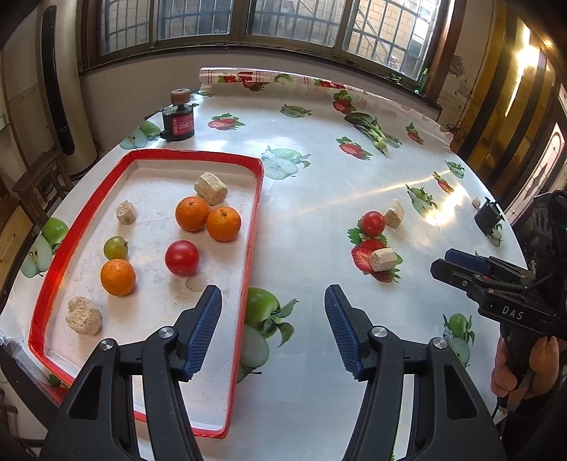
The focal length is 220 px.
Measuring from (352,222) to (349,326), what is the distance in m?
0.210

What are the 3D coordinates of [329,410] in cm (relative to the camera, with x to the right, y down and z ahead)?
(4.7, 14.8, 13.3)

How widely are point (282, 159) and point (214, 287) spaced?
274 mm

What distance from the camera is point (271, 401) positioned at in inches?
5.34

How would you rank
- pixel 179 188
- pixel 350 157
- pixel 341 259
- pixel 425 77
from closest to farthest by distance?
pixel 341 259, pixel 179 188, pixel 350 157, pixel 425 77

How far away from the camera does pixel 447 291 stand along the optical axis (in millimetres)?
220

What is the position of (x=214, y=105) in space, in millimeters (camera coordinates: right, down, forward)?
(-143, -316, 466)

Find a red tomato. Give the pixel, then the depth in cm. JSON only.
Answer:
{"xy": [181, 257], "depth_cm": 17.7}

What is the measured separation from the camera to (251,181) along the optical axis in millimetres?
288

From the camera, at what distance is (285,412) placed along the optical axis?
131 millimetres

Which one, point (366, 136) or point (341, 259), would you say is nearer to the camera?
point (341, 259)

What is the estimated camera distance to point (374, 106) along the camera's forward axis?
541 mm

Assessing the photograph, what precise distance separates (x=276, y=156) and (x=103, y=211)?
0.274 meters

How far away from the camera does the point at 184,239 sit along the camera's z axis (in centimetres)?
21.8

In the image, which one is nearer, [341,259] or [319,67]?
[341,259]

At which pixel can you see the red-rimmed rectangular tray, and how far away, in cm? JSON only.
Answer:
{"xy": [253, 227], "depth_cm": 20.7}

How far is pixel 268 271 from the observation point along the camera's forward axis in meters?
0.212

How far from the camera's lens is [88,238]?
19.4 cm

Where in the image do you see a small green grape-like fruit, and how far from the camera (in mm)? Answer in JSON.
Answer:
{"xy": [115, 248], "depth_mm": 175}

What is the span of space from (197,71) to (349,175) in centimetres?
135.7
